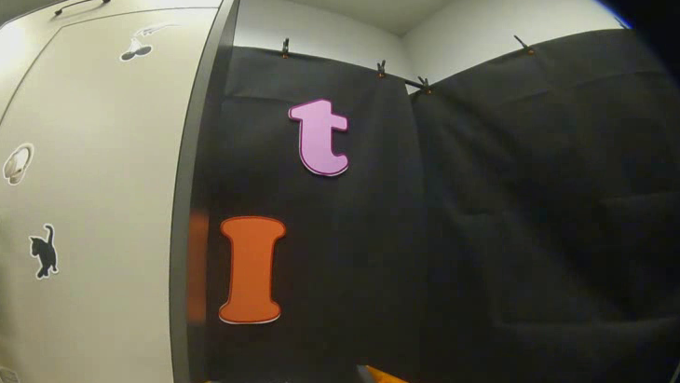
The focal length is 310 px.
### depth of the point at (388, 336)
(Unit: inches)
Around 31.1 inches

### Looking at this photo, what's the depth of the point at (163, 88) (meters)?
Around 0.260 meters

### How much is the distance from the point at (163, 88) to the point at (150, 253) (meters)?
Around 0.198 meters

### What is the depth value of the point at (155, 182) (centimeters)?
Around 23.3 centimeters

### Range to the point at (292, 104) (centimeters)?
Around 86.0 centimeters

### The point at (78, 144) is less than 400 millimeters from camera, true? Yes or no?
Yes

